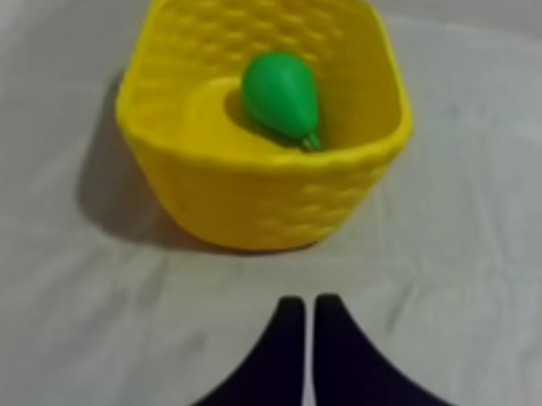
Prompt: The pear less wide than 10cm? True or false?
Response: true

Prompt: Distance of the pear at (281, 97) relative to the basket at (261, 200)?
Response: about 14.8cm

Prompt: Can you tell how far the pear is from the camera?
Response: about 43.4cm

